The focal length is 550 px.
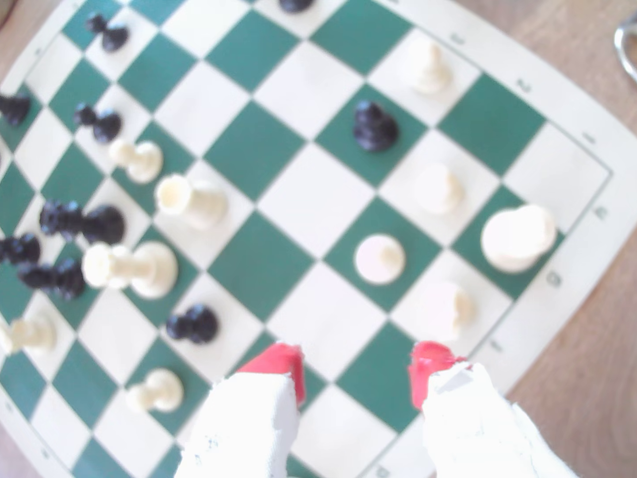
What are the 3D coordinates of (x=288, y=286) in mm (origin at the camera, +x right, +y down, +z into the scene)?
(-13, 19, 225)

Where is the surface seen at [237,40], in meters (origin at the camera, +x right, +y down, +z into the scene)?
(-0.040, -0.094, 0.240)

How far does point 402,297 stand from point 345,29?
0.399ft

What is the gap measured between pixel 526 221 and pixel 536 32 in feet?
0.36

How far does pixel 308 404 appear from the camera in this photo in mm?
220

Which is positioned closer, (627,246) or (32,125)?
(627,246)

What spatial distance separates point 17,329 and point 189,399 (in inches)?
3.83

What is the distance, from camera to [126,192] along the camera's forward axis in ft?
0.80

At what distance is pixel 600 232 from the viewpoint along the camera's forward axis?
0.664 feet

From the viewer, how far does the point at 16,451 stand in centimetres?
25.1

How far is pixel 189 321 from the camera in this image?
210 millimetres

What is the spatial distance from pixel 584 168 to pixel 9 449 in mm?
347

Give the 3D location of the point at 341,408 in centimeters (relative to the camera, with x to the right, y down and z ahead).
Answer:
(0.9, 7.0, 21.7)

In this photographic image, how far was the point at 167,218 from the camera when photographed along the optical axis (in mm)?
238

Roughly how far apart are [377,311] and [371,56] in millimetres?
110

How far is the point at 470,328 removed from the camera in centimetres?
21.0

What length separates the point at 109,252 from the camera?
0.624ft

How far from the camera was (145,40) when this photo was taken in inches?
9.86

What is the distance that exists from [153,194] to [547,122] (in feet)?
0.58
